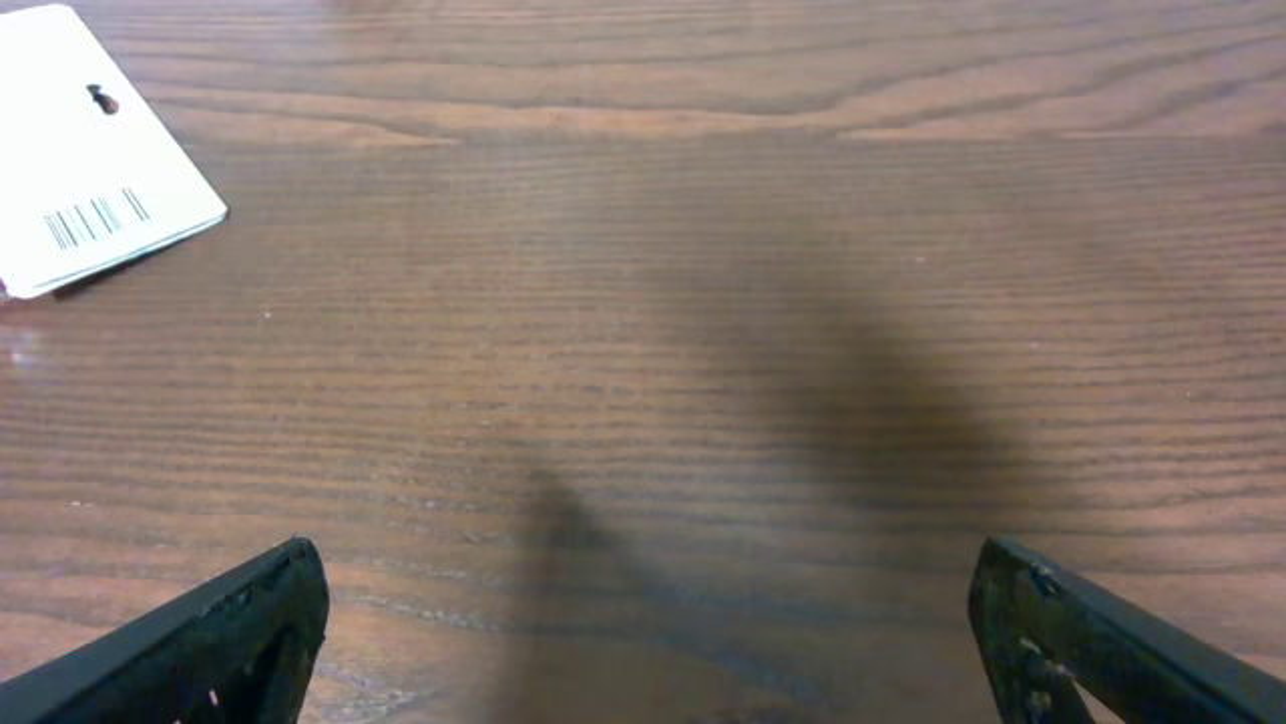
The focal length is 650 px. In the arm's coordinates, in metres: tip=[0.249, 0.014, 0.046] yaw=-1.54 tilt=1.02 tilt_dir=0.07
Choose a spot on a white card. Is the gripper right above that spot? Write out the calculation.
White card: pixel (109, 194)
Spot straight below the gripper: (655, 668)
Error right in the image ≈ -0.191 m
Error up in the image ≈ 0.153 m
Image right, in the arm's axes = (cos(yaw), sin(yaw)) = (cos(-1.54), sin(-1.54)) = (0.031, -1.000)
Image up, in the arm's axes = (-sin(yaw), cos(yaw)) = (1.000, 0.031)
Move = error right × image right + error up × image up = -0.191 × (0.031, -1.000) + 0.153 × (1.000, 0.031) = (0.147, 0.196) m
Goal = tip + move = (0.249, 0.014) + (0.147, 0.196) = (0.396, 0.210) m
Distance to move = √(0.147² + 0.196²) = 0.245 m
Lined up (within 0.02 m)? 0.245 ≥ 0.02, so no
